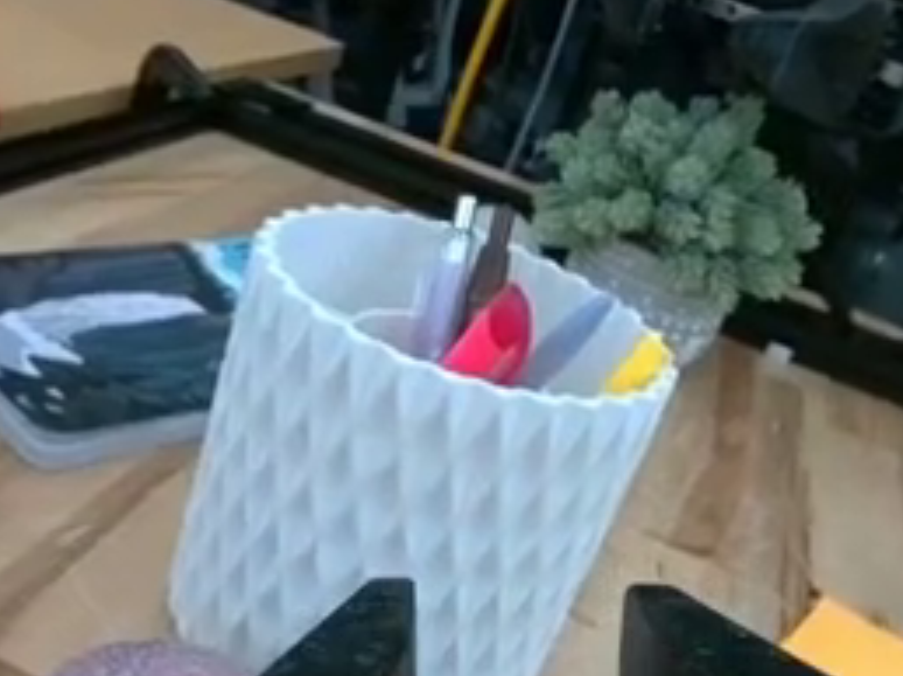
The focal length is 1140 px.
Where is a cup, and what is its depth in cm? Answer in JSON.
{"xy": [435, 464], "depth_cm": 26.2}
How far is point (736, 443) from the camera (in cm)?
58.1
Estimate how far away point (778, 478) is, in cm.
55.8
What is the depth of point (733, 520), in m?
0.507
